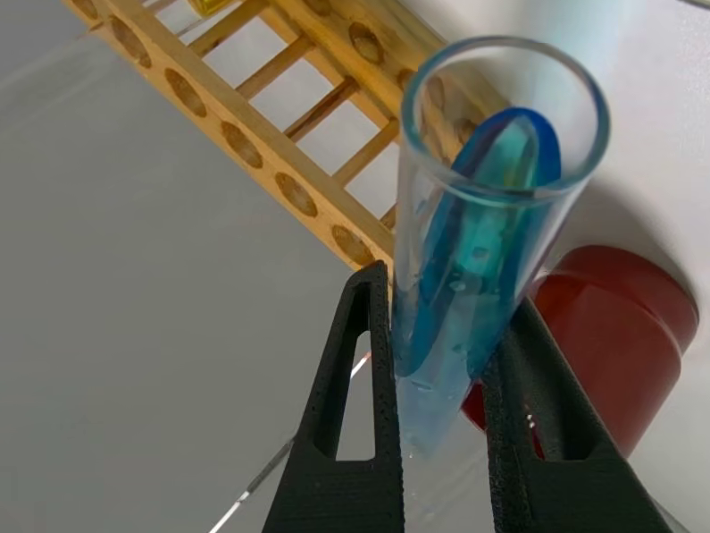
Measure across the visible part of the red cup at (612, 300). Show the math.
Real size ≈ 7.4 cm
Edges: (581, 247), (667, 394)
Apparent size = √((667 - 581)² + (394 - 247)²) = 170 px
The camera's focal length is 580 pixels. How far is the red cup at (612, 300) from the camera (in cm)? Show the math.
Depth = focal length × real size / apparent size = 580 × 7.4 / 170 = 25.2 cm
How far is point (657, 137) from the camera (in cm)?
20.2
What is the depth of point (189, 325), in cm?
40.7
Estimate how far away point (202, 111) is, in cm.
23.2
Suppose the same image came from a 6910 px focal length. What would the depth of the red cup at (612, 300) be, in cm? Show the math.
Depth = focal length × real size / apparent size = 6910 × 7.4 / 170 = 300.8 cm
